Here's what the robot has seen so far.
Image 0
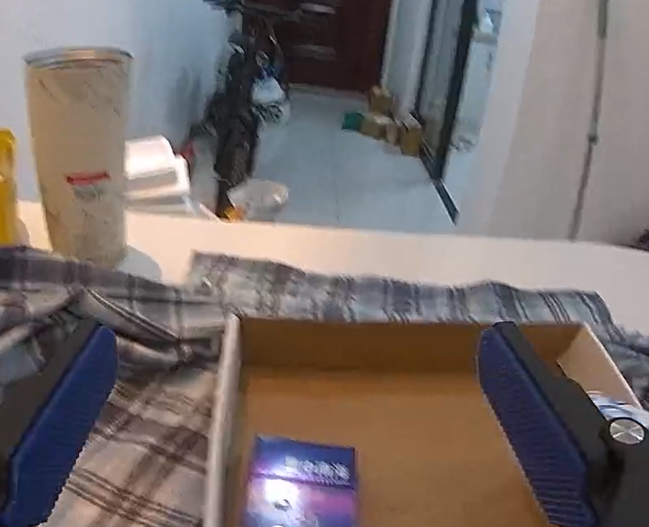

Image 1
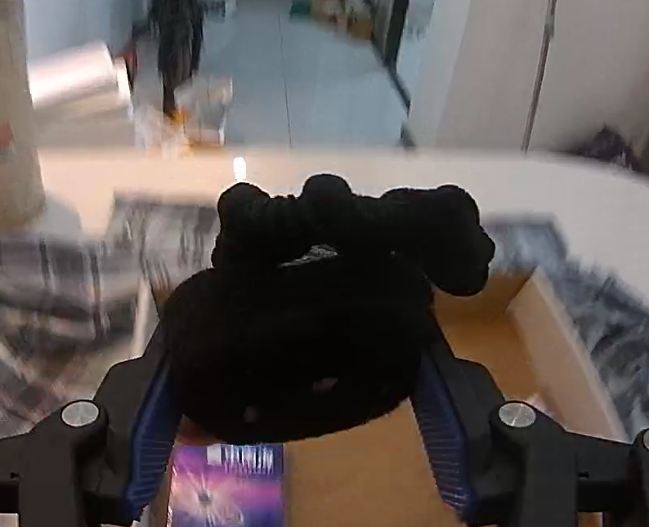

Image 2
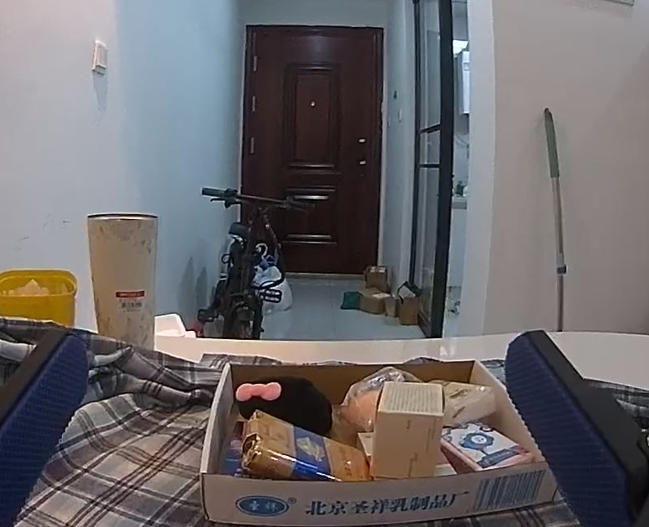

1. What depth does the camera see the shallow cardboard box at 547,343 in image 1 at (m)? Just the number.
0.289
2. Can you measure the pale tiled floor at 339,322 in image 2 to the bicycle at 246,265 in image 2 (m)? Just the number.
0.842
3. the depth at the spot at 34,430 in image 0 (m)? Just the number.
0.073
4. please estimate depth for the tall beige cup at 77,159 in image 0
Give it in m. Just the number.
0.317
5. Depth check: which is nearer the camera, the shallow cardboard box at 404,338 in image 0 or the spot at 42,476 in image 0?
spot at 42,476 in image 0
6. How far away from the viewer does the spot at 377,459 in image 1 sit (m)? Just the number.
0.251
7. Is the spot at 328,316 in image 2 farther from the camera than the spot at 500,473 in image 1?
yes
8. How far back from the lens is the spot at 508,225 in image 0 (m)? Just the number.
1.588
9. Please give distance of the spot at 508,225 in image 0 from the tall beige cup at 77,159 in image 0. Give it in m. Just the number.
1.493
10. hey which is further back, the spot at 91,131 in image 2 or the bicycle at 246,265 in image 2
bicycle at 246,265 in image 2
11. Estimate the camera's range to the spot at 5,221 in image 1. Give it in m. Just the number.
0.314
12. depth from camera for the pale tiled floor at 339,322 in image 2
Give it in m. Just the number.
3.198
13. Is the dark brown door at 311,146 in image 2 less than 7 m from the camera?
yes
